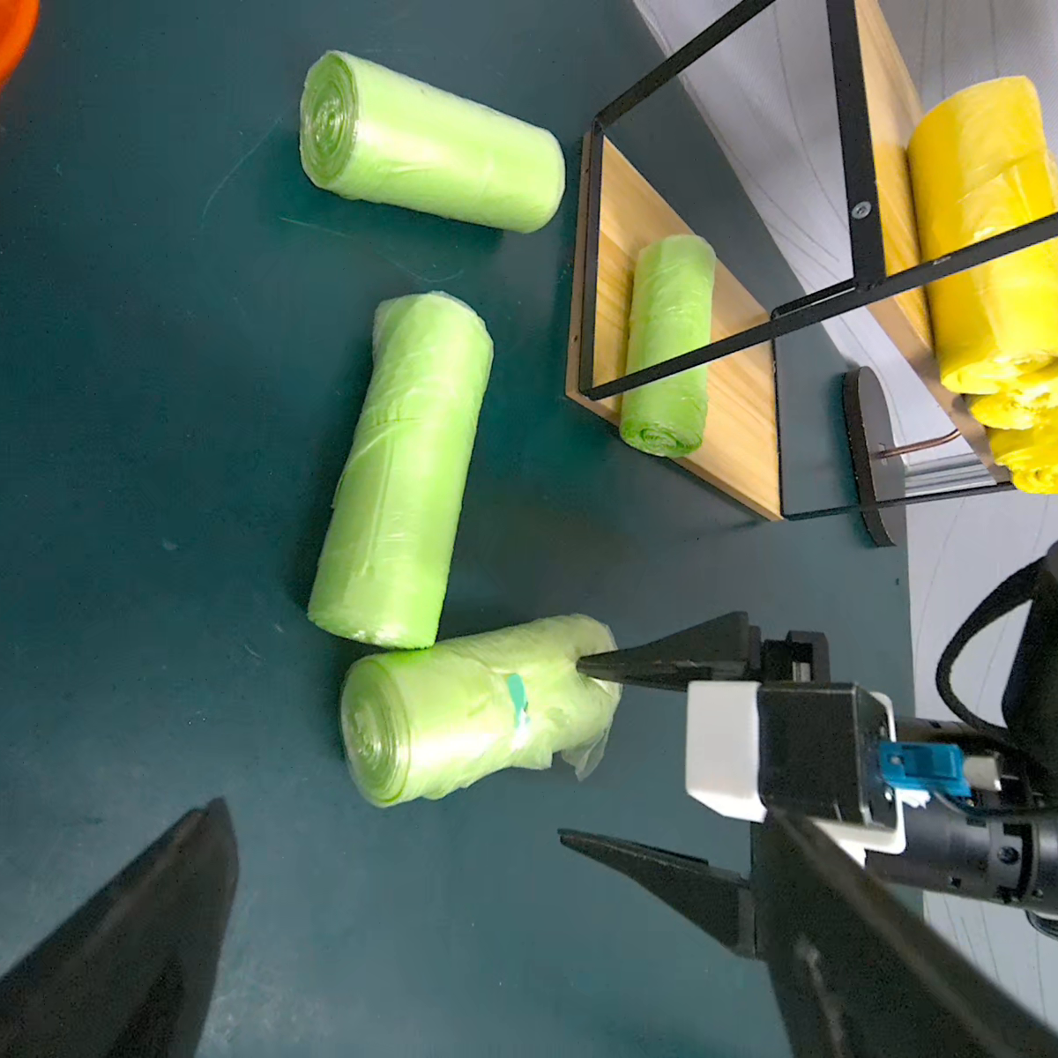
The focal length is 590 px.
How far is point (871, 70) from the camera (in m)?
0.282
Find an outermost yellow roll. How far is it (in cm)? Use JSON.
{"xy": [979, 160], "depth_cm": 27.1}
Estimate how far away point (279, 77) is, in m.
0.268
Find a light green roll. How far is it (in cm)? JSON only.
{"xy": [380, 585], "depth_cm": 22.1}
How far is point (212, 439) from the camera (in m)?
0.226
